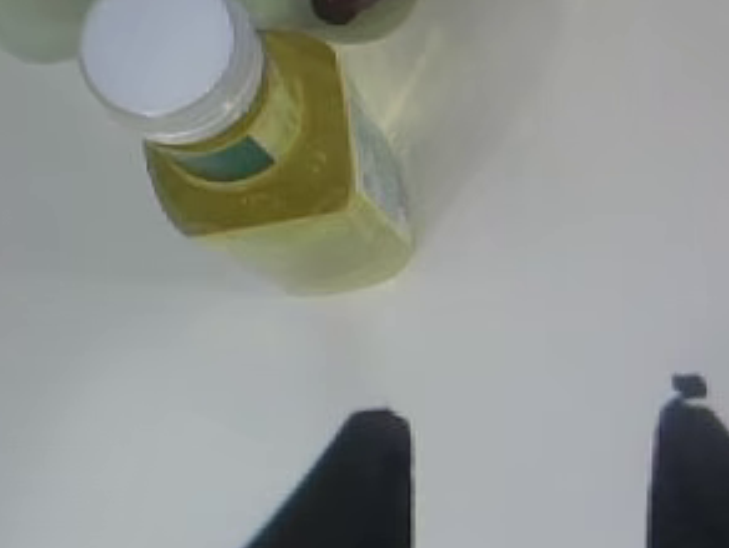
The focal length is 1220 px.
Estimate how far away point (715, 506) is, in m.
0.096
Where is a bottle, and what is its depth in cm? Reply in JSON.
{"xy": [269, 163], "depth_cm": 34.0}
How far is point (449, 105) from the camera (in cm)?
49.6
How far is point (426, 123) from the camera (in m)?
0.495
